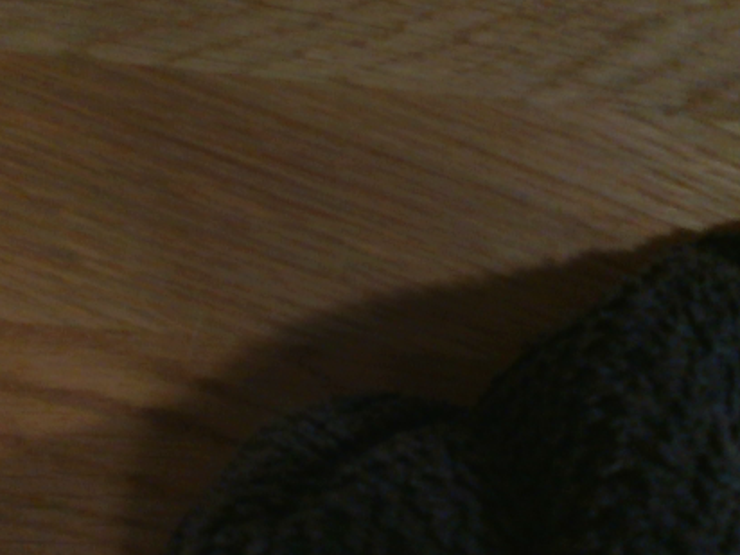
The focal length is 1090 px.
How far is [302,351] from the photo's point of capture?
19.5 centimetres

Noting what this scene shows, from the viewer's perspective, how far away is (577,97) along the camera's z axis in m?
0.214

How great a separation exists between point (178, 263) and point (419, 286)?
0.044 m

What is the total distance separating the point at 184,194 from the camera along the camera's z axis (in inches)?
7.82

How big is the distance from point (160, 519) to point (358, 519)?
0.142ft

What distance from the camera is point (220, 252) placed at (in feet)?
0.647

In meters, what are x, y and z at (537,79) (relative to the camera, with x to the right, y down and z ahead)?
(0.033, -0.038, 0.213)

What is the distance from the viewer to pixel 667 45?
0.219 metres

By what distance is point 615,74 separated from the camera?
8.50 inches

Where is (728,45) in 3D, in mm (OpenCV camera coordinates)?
(71, -46, 221)

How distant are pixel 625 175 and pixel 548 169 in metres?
0.015

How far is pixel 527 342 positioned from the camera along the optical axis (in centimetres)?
20.2

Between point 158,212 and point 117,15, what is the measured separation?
40mm

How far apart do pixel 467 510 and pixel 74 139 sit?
0.098 meters

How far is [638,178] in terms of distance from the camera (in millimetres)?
212

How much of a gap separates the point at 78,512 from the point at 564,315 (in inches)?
3.68

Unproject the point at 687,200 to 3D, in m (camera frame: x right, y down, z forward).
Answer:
(0.060, -0.015, 0.212)

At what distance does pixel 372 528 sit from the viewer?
0.159 m
